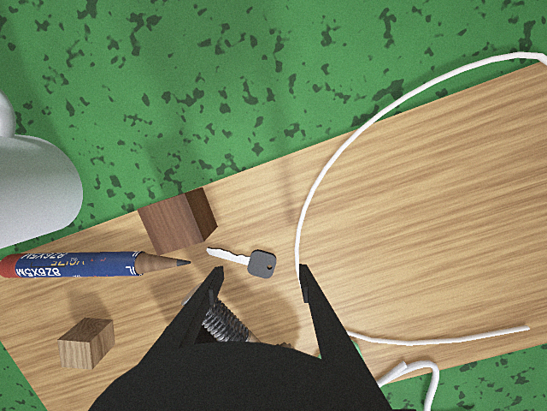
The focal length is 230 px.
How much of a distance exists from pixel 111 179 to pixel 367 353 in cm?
24.7

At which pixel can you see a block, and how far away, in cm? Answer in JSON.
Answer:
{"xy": [86, 343], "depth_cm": 16.8}

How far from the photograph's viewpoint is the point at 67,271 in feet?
0.537

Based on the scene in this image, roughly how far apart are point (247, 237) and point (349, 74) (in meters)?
0.133

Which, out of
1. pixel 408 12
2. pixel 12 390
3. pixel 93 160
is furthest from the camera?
pixel 12 390

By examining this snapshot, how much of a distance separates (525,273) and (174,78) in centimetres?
29.3

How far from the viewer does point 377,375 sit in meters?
0.195

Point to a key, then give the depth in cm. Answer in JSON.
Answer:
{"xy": [252, 261], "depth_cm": 17.3}

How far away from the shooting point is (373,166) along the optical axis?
0.524 feet

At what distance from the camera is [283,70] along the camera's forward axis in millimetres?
152

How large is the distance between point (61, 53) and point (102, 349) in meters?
0.221

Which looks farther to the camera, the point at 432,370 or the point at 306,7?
the point at 432,370

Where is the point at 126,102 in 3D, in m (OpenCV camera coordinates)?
(-0.103, -0.072, 0.159)

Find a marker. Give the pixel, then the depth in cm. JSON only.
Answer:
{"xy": [85, 264], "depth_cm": 16.3}

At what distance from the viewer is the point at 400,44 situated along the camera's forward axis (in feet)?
0.481

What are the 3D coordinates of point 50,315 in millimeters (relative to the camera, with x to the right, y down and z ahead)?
(-189, 93, 193)

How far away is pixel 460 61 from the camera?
14.7 cm

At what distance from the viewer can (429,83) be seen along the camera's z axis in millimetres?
145

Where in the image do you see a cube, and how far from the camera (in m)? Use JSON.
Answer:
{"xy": [179, 221], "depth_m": 0.139}

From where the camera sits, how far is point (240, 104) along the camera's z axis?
15.7 cm
